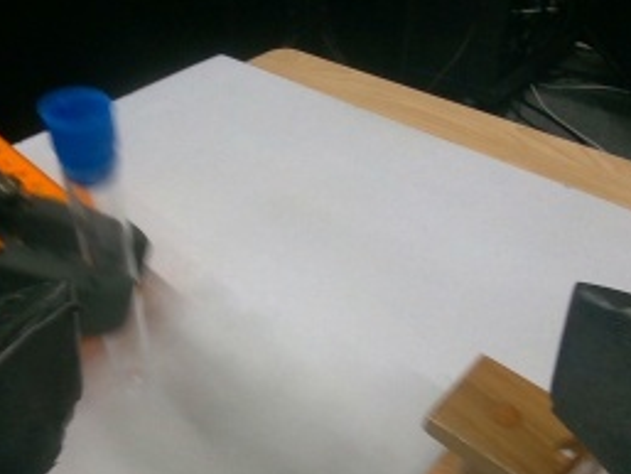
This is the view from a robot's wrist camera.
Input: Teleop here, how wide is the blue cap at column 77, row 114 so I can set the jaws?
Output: The blue cap at column 77, row 114: about 0.5in.
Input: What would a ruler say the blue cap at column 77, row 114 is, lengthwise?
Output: Maybe 0.9in.
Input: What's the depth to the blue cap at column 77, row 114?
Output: Approximately 4.8in.
